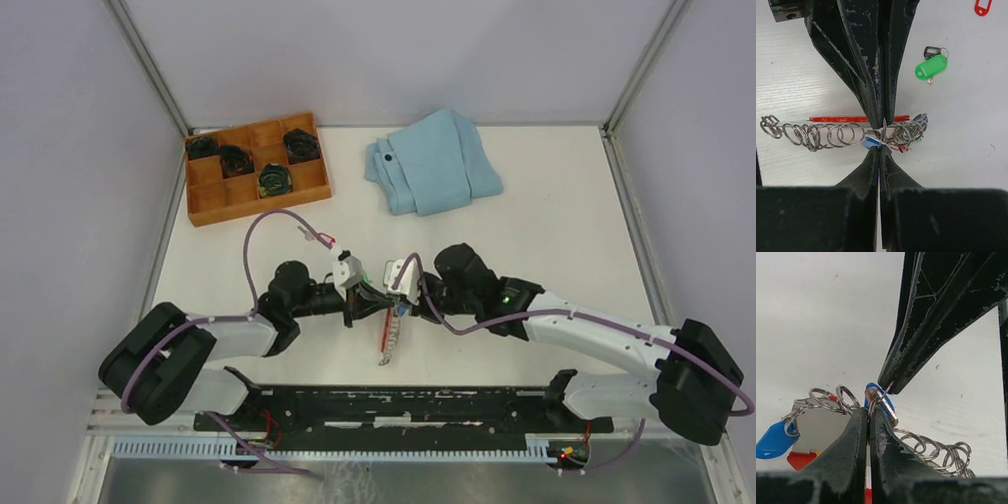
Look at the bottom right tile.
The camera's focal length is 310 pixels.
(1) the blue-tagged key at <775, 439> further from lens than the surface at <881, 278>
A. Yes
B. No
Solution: B
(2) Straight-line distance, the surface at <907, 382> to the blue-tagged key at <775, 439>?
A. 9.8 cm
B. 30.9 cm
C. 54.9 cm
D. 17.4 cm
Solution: A
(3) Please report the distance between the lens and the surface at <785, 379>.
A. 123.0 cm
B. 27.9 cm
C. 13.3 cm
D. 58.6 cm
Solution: B
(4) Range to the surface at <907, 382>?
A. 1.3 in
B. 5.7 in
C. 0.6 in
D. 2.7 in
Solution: B
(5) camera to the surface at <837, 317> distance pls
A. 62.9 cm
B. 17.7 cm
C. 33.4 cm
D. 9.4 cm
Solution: C
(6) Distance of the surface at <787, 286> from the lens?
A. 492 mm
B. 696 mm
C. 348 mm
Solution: C
